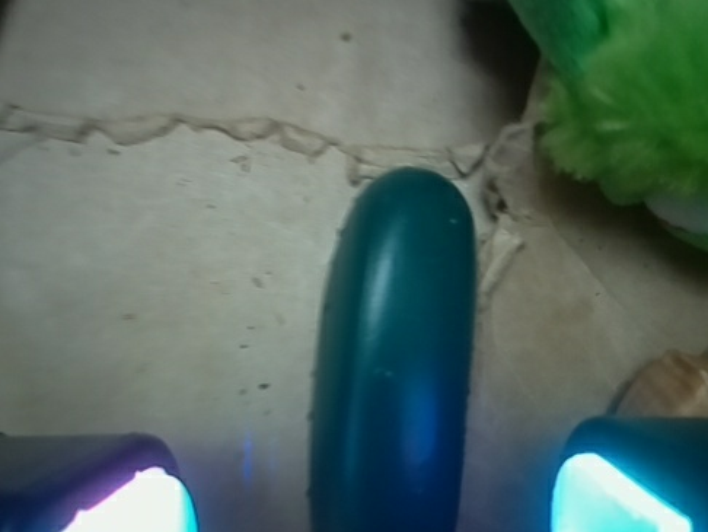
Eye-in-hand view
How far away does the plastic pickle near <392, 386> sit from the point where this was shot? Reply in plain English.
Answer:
70 mm, roughly.
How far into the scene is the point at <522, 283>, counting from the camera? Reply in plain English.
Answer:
Around 92 mm.
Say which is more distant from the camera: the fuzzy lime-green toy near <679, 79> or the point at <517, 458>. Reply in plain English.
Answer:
The point at <517, 458>, I'd say.
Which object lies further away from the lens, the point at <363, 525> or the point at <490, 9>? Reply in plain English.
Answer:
The point at <490, 9> is further away.
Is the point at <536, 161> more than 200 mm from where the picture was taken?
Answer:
no
